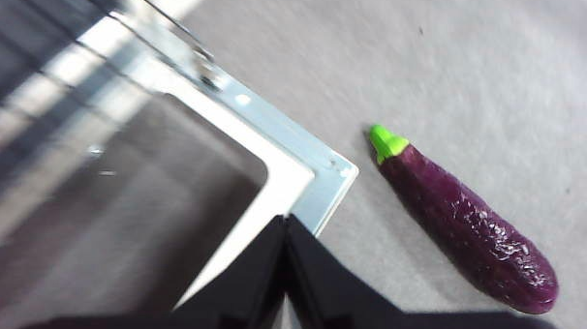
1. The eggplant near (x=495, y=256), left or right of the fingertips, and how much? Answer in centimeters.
Right 13.9 cm.
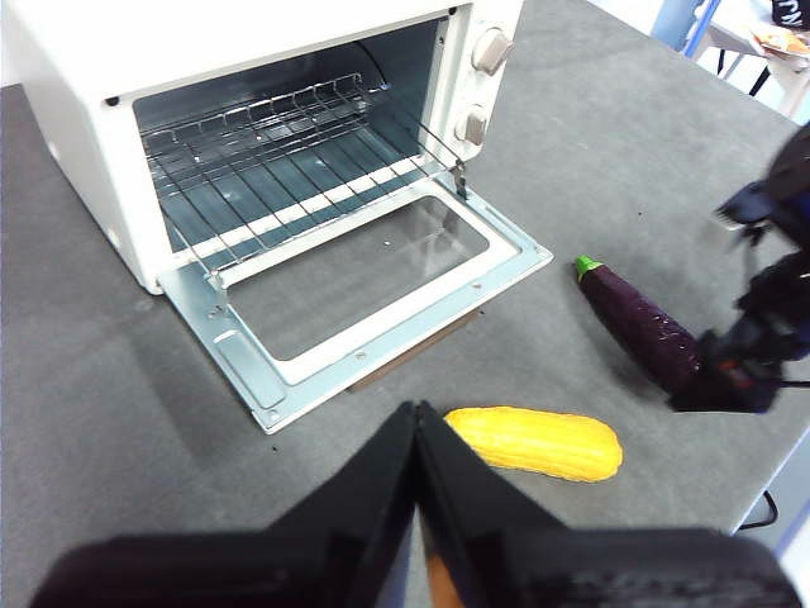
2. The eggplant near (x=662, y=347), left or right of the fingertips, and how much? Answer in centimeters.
Right 20.5 cm.
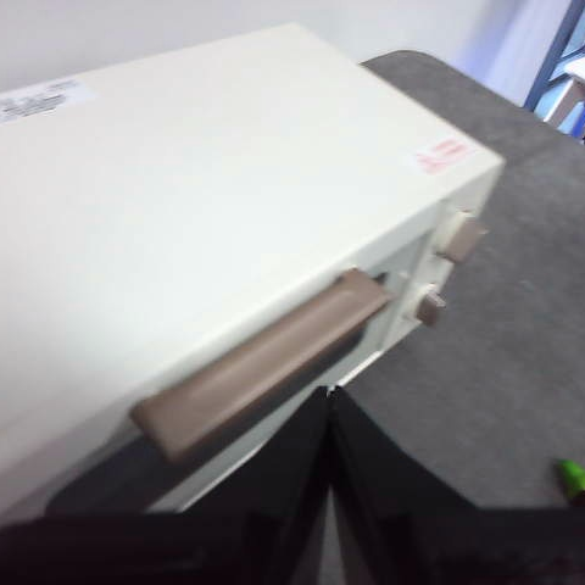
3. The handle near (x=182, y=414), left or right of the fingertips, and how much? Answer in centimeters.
Left 5.9 cm.
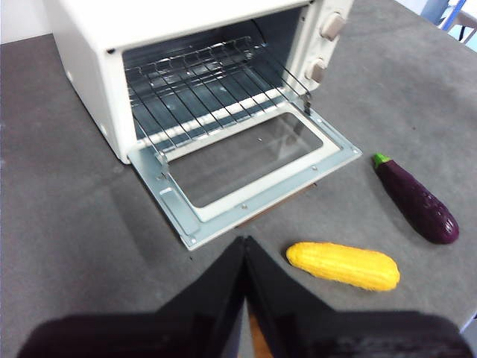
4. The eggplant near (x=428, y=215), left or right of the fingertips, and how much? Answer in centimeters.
Right 24.8 cm.
